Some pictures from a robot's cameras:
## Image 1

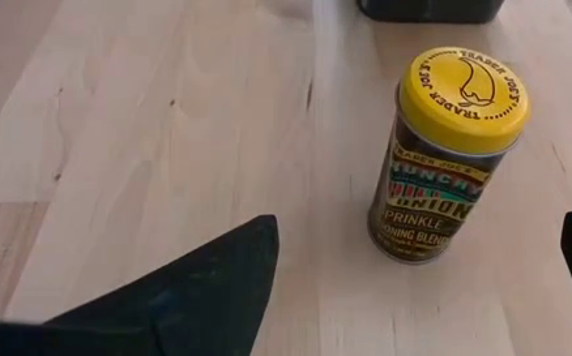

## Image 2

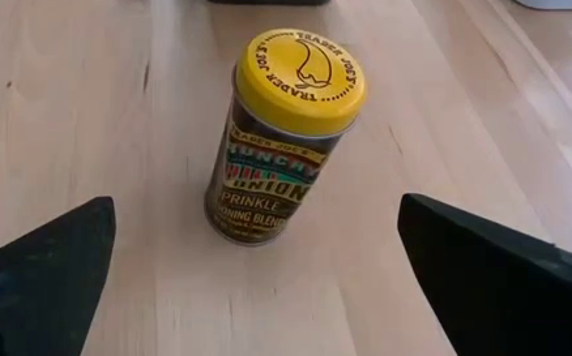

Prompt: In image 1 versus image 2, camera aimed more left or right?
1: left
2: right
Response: 1: left

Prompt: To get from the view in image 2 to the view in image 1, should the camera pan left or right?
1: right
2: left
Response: 2: left

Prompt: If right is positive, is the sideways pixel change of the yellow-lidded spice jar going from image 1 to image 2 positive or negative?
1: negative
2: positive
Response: 1: negative

